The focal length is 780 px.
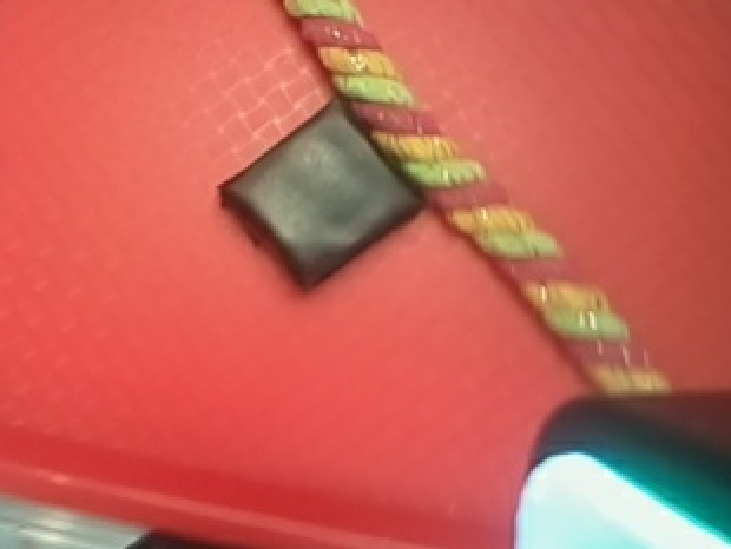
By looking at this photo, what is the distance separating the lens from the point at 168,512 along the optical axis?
0.24 meters

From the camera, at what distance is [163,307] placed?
0.26 metres

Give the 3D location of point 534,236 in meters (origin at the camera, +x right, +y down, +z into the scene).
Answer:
(0.054, -0.012, 0.257)

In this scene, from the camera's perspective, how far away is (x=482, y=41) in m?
0.27

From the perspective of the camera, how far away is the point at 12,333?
253mm

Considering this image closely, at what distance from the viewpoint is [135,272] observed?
0.26 metres

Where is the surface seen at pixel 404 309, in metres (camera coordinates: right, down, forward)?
(0.013, 0.012, 0.262)

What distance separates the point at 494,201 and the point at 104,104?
0.13 metres

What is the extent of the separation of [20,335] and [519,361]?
168 millimetres

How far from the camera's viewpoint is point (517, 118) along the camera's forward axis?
0.27 meters

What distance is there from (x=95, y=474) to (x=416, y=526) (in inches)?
4.14

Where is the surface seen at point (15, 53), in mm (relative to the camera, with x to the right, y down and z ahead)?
(-120, -77, 253)

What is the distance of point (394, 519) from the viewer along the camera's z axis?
25.7 cm

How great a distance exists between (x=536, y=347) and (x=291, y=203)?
9.4cm

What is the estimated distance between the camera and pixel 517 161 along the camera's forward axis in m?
0.27

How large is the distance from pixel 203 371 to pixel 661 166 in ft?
0.55

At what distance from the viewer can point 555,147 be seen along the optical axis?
10.52 inches

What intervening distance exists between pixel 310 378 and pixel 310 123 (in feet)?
0.27
